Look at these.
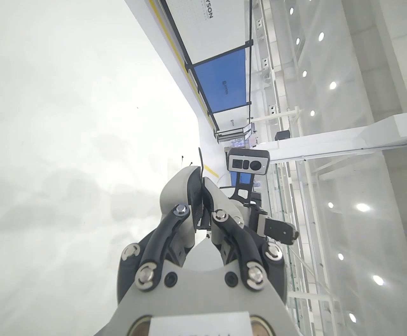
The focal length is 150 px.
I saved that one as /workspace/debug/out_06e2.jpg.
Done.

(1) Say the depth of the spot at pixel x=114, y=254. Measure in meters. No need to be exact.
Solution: Approximately 0.2 metres.
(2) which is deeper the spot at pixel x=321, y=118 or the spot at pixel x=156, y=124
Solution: the spot at pixel x=321, y=118
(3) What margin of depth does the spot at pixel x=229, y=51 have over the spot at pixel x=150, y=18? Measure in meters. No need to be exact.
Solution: It's 0.6 metres farther away.
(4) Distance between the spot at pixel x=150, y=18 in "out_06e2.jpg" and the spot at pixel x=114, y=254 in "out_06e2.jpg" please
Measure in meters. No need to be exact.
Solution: I get 2.2 metres.
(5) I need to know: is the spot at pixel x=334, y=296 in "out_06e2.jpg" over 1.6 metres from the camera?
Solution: yes
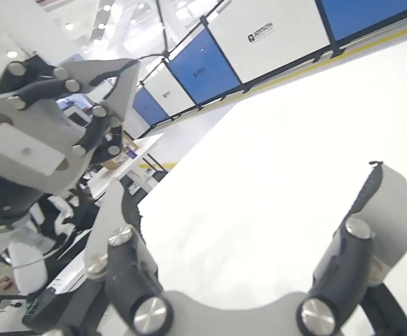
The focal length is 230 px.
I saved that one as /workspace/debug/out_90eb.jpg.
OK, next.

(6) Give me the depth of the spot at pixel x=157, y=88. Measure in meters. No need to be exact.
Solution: Depth: 4.4 metres.
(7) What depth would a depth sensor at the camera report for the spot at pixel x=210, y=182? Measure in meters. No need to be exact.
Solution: It's 0.4 metres away.
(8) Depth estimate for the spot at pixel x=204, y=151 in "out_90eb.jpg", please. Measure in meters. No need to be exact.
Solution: It's 0.6 metres away.
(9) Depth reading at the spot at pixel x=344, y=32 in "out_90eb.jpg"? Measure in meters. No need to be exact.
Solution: The camera is 1.9 metres from the spot at pixel x=344, y=32 in "out_90eb.jpg".
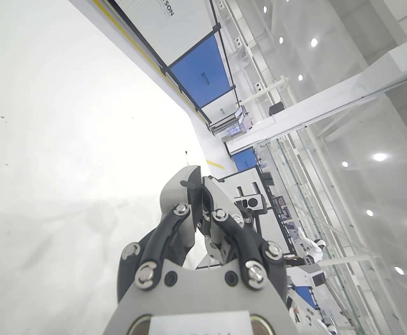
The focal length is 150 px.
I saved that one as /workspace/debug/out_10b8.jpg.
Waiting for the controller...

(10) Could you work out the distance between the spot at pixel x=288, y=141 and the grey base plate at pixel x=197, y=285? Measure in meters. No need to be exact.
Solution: Around 5.1 metres.
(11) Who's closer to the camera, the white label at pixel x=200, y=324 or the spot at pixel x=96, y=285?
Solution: That would be the white label at pixel x=200, y=324.
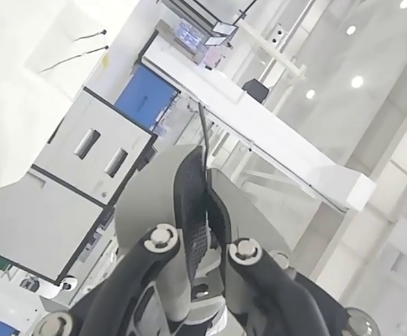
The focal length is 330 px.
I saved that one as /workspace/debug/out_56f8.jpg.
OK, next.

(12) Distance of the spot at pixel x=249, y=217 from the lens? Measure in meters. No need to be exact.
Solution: It's roughly 0.1 metres from the lens.
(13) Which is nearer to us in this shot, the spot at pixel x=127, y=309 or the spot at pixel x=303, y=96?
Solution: The spot at pixel x=127, y=309 is in front.
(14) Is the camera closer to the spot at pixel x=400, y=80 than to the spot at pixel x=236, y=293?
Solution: no
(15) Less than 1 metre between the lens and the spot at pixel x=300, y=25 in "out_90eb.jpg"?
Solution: no
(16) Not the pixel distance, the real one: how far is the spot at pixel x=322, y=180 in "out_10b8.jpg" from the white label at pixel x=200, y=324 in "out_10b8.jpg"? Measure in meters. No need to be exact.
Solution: It comes to 5.1 metres.
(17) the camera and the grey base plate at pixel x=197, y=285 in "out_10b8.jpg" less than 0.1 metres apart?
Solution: yes
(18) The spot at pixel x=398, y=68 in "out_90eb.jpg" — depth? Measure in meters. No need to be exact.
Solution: Close to 0.3 metres.
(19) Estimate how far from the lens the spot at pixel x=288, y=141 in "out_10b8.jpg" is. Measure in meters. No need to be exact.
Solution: Somewhere near 4.3 metres.
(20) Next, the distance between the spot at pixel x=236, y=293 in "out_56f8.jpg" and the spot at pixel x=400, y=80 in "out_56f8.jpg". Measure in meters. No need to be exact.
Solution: I'd say 4.3 metres.
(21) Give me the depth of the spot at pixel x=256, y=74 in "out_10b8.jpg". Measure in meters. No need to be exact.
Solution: Around 3.9 metres.
